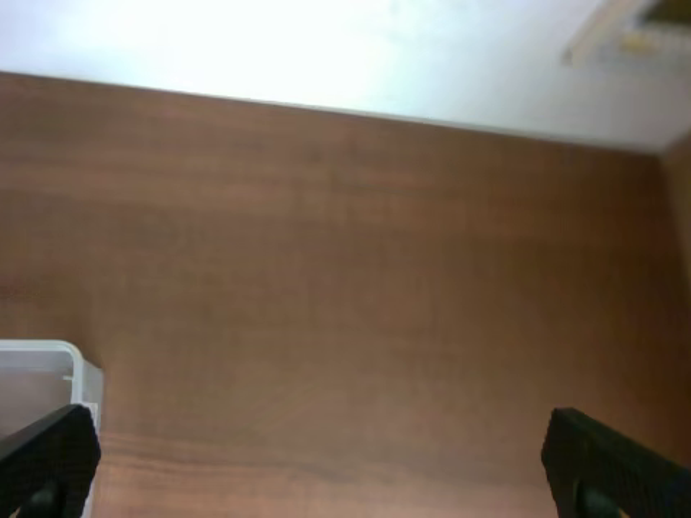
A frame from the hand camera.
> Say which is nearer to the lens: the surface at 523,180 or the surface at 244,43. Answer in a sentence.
The surface at 244,43 is nearer.
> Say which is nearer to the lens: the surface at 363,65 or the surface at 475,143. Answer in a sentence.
The surface at 363,65 is nearer.
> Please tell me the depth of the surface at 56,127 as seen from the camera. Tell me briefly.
Roughly 51.1cm from the viewpoint.
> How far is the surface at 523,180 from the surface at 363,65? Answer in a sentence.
I get 25.3cm.
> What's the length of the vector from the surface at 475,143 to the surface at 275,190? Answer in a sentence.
The distance is about 27.0cm.
